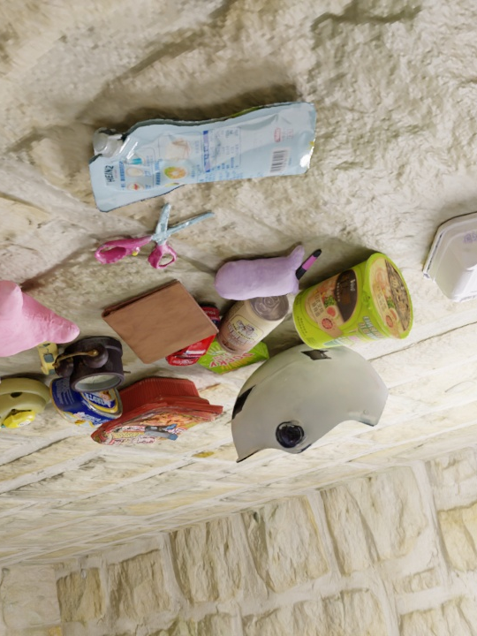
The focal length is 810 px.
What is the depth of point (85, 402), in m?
1.20
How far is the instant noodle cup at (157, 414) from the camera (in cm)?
134.8
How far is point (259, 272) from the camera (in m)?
0.94
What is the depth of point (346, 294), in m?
0.98
